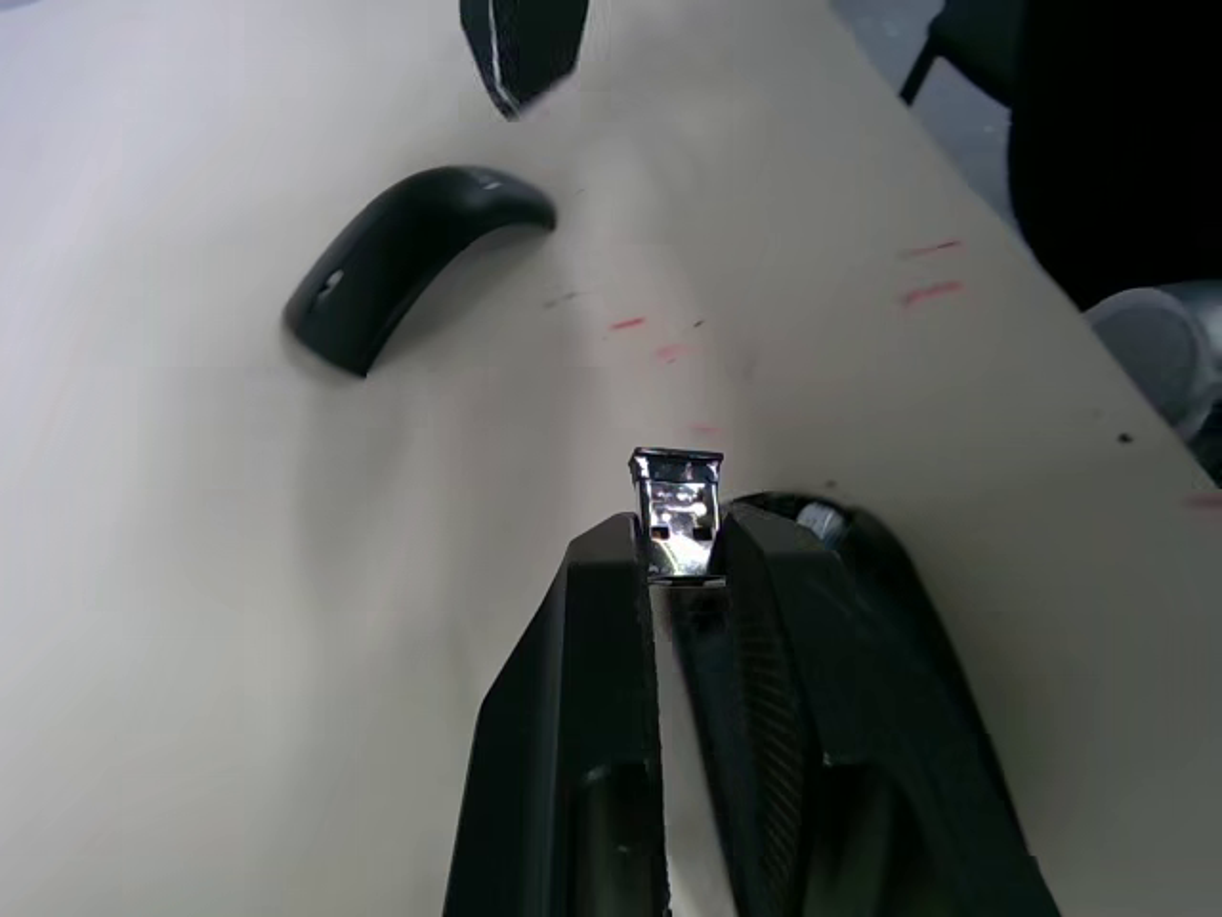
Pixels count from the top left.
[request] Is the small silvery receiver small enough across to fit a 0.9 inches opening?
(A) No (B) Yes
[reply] B
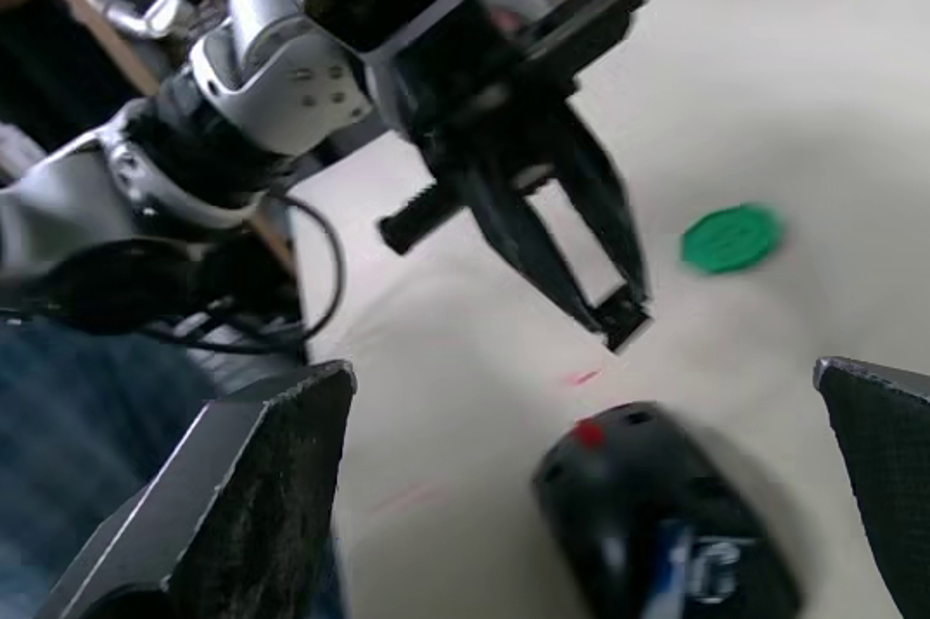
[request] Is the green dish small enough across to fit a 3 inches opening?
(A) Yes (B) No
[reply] A
